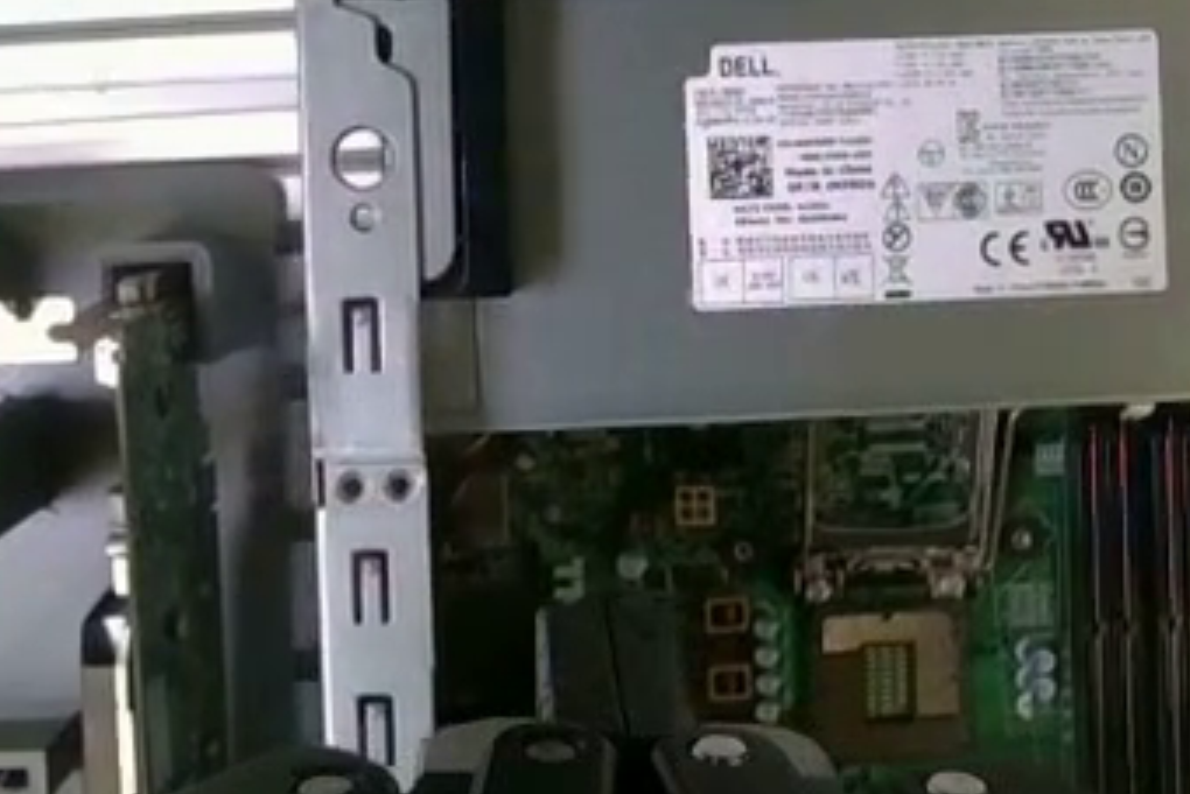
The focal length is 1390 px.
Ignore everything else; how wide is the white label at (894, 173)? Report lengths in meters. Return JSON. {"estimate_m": 0.042}
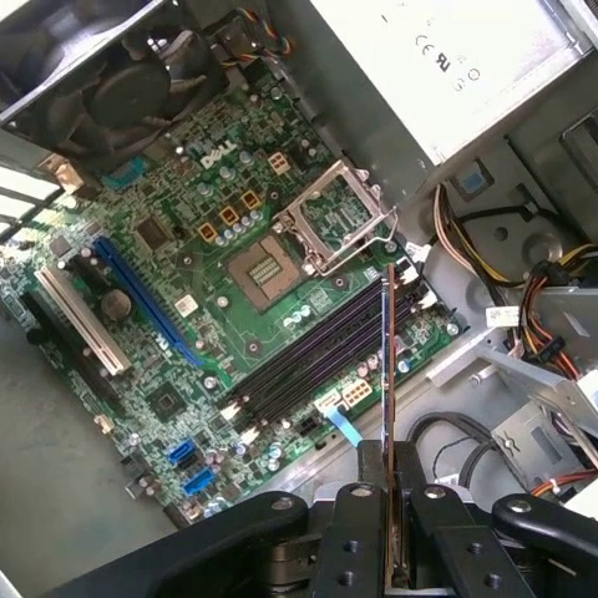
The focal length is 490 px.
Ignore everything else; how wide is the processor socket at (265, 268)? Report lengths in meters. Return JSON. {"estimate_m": 0.040}
